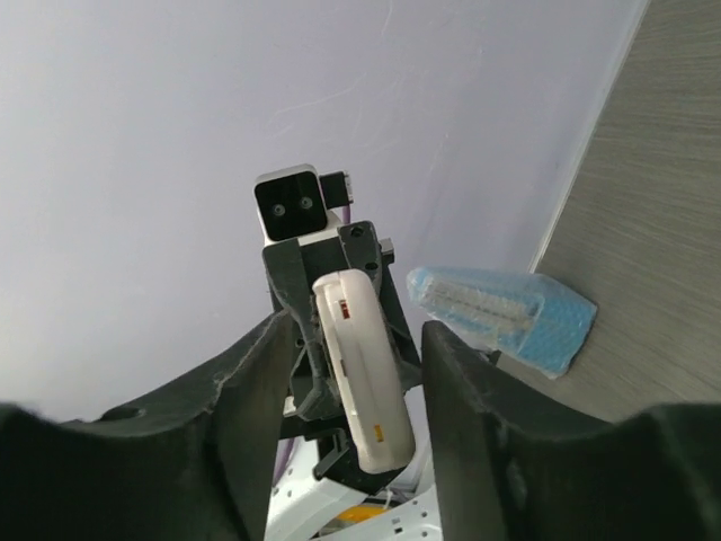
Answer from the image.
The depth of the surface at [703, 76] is 19.8 inches.
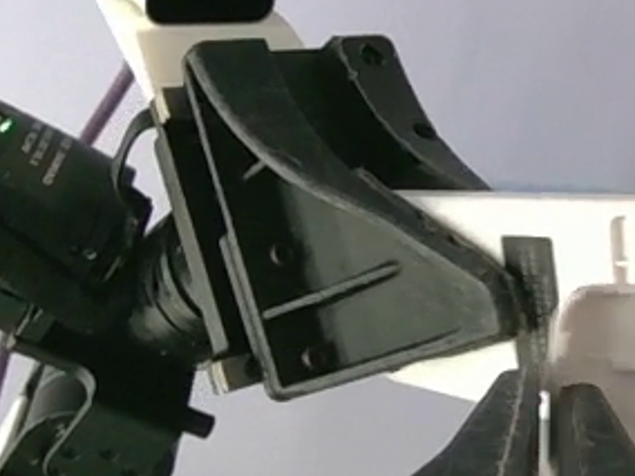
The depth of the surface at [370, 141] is 11.4 inches.
